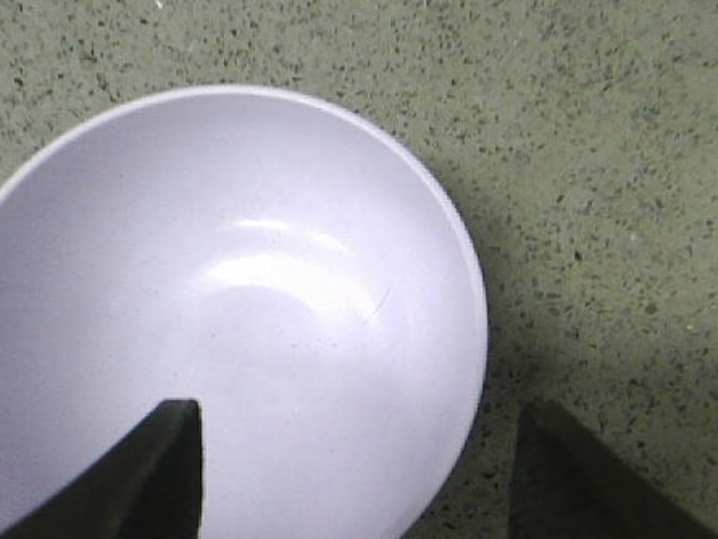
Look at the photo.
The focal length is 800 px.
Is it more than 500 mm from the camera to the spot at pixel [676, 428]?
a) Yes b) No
b) No
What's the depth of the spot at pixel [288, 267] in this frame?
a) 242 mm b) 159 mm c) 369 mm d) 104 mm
a) 242 mm
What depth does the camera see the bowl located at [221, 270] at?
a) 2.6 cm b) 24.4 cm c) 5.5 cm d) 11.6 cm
b) 24.4 cm
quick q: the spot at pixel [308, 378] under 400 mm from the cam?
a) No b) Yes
b) Yes
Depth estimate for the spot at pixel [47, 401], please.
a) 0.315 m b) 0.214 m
b) 0.214 m
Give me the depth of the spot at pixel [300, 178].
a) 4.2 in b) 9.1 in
b) 9.1 in
